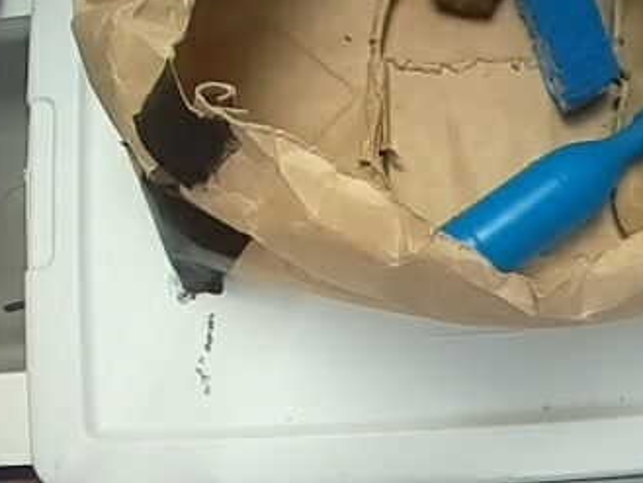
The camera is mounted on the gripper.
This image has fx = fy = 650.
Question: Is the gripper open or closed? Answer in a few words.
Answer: Can't tell; no gripper clearly visible

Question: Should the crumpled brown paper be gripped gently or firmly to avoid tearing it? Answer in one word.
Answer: Gently

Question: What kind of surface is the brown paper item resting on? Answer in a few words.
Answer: A white plastic lid-like surface

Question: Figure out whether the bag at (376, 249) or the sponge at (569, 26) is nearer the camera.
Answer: Of the bag at (376, 249) and the sponge at (569, 26), the one nearer the lens is the bag.

